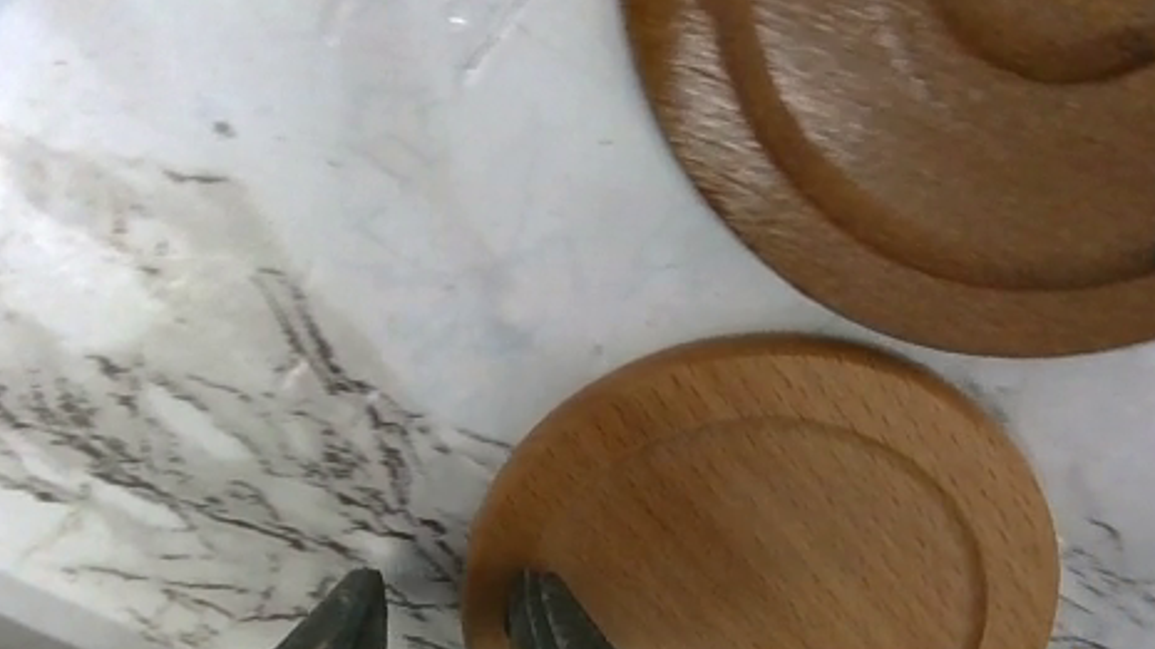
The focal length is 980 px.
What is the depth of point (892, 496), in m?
0.141
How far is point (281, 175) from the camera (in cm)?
13.4
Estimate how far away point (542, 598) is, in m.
0.127
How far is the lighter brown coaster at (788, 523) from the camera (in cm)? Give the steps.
True span ≈ 8.6 cm
Edges: (480, 514), (1056, 578)
Span in the image = √((1056 − 480)² + (578 − 514)²) = 580 px
Depth = focal length × true span ÷ span in the image = 980 × 8.6 ÷ 580 = 14.5 cm
